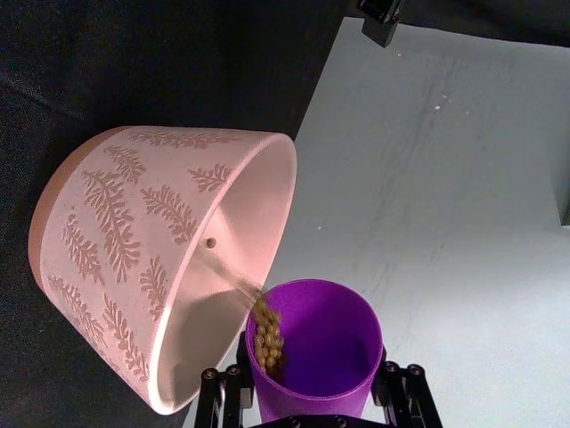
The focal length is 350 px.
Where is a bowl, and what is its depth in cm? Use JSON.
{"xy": [117, 224], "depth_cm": 11.9}
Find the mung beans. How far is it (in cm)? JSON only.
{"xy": [265, 333], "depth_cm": 15.6}
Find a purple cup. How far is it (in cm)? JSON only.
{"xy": [325, 352], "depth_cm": 16.7}
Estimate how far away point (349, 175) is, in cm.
74.3
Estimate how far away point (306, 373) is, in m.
0.17
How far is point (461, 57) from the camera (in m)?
0.72
